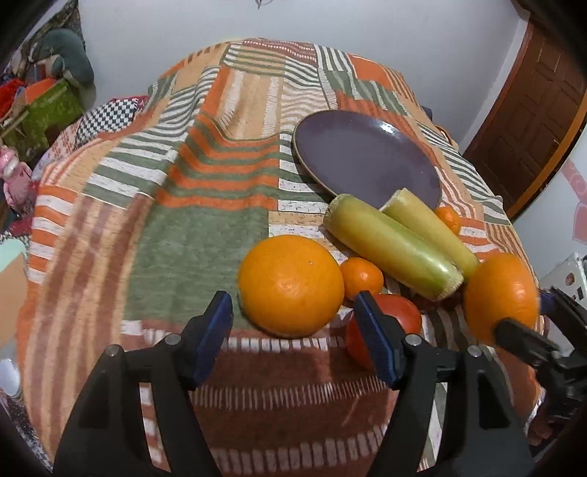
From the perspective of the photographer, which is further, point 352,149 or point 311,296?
point 352,149

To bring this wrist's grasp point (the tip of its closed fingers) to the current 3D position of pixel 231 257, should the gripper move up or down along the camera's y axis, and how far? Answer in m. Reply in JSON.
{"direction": "up", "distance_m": 0.020}

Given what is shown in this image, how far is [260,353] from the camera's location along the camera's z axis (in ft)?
0.392

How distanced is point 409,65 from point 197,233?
164.8cm

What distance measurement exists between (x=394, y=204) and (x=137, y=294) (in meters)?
0.202

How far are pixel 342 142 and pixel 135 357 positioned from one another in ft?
0.955

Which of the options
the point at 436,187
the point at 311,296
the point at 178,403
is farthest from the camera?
the point at 436,187

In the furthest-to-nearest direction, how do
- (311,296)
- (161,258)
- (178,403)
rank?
1. (161,258)
2. (311,296)
3. (178,403)

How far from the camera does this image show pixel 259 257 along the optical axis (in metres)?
0.121

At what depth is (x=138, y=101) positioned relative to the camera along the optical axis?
0.477 m

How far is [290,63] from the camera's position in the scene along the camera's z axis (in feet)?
1.178

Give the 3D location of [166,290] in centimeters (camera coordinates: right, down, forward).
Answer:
(-8.6, 3.6, 13.1)

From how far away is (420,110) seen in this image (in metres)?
0.467

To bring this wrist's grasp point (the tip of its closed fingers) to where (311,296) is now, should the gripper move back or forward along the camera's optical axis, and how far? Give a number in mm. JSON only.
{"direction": "back", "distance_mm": 19}

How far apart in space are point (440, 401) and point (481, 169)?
7.440ft

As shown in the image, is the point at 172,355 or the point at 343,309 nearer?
the point at 172,355

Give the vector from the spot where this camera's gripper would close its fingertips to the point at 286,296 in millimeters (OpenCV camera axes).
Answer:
(-4, -5, -21)

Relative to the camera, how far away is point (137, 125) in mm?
294

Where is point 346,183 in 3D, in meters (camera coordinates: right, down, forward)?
(0.055, -0.056, 0.227)

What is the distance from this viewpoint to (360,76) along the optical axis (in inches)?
16.93

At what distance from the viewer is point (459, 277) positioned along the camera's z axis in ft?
0.403

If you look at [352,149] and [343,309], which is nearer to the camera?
[343,309]

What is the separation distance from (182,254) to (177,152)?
0.096 m

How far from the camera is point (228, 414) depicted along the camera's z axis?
0.089 meters

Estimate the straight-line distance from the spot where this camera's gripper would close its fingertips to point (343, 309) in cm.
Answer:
4.1

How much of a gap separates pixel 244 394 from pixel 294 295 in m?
0.064

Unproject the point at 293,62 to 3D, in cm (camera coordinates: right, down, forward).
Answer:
(-0.1, -36.2, 36.6)
